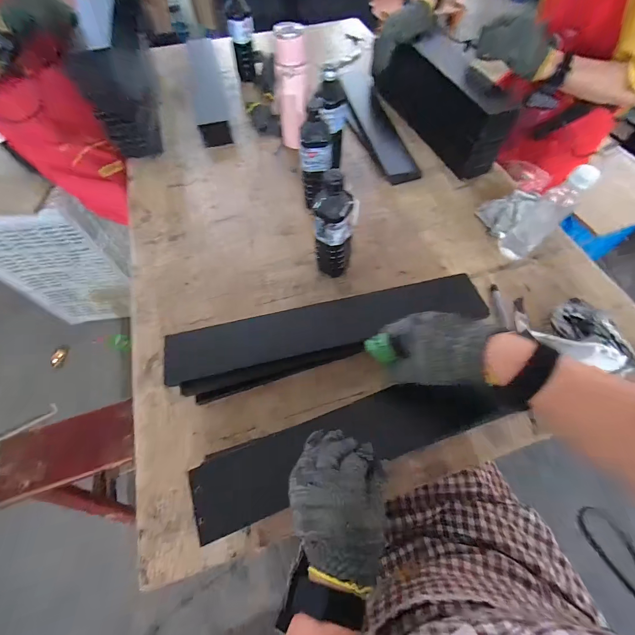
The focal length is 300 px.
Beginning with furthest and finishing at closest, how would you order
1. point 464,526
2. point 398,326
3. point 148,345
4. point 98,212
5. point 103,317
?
1. point 103,317
2. point 98,212
3. point 148,345
4. point 464,526
5. point 398,326

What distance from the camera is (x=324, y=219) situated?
0.472 metres

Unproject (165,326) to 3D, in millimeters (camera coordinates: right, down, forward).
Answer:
(-288, 18, 569)

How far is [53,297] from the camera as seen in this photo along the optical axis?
1.201 metres

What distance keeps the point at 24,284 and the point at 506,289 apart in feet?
4.989

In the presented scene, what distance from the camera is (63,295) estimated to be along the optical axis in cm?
121.7

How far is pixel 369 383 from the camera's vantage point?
454mm

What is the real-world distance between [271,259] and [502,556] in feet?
1.955

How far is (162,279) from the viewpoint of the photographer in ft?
1.991

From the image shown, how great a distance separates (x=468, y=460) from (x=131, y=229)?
801 mm

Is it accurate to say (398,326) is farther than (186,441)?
No

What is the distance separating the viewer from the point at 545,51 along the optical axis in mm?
613

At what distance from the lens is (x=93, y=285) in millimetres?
1250

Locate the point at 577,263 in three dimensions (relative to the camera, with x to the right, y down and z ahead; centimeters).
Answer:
(51.2, -10.7, 59.2)

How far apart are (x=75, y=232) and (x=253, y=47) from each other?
0.829m

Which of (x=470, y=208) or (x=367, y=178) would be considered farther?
(x=367, y=178)

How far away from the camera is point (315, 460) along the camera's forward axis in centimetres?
32.7

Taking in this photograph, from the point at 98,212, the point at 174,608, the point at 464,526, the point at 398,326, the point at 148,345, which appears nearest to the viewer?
the point at 398,326

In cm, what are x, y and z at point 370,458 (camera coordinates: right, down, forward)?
(6.1, 16.4, 34.9)

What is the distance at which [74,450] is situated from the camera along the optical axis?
703mm

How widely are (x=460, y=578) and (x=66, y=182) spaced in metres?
1.330

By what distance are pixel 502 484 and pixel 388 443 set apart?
0.650 ft

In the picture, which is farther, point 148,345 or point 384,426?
point 148,345
